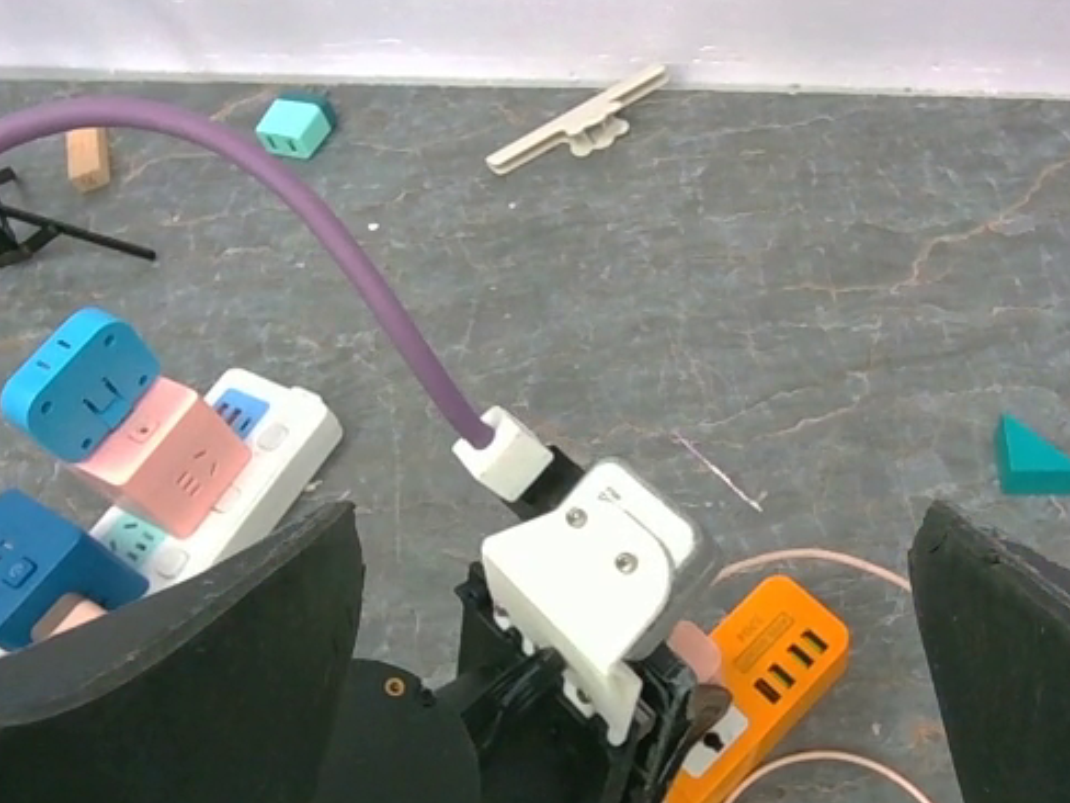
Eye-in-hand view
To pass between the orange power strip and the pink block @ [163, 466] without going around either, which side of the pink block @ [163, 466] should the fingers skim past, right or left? right
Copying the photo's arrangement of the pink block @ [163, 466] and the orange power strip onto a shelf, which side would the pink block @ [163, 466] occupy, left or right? left
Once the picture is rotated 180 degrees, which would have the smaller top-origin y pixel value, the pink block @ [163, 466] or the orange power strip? the orange power strip
